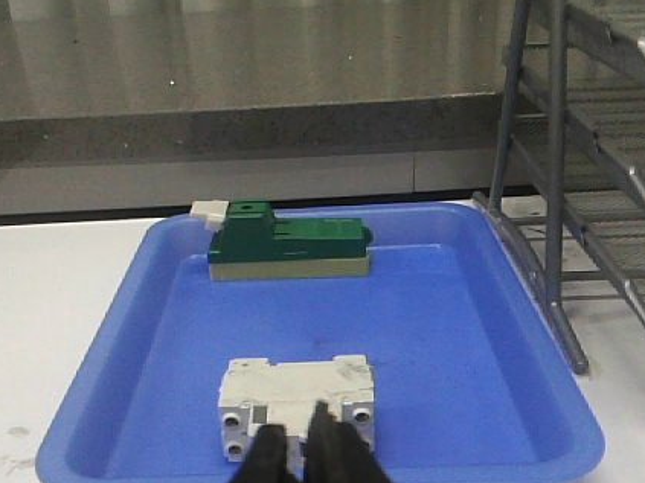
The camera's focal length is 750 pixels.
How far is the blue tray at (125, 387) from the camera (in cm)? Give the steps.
Actual size ≈ 26.1 cm
Opposite edges: (82, 362), (558, 347)
Size in the image = √((558 − 82)² + (362 − 347)²) = 476 px
Distance from the camera = focal length × actual size / size in the image = 750 × 26.1 / 476 = 41.1 cm
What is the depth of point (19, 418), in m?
0.423
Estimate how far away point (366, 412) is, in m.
0.358
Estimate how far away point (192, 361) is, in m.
0.461
